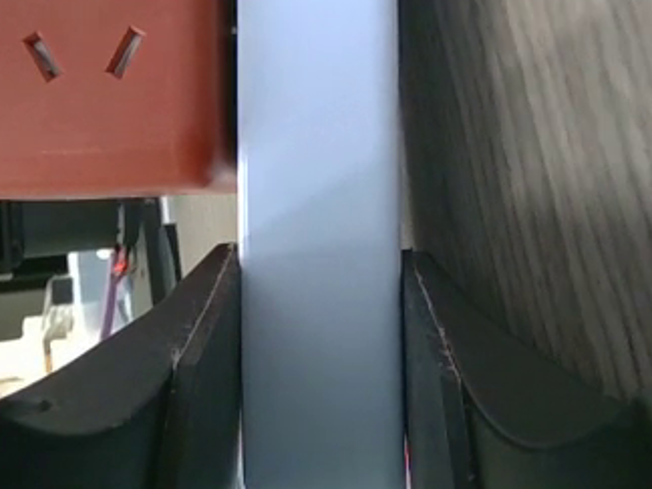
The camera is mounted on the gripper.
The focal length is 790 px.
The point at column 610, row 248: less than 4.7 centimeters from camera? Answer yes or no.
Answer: no
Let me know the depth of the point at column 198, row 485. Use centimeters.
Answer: 8.7
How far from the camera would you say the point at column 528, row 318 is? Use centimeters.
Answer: 13.2
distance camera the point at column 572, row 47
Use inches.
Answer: 4.5
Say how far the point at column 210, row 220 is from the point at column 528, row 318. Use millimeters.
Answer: 211
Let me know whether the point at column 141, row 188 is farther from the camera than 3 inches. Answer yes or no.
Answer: yes
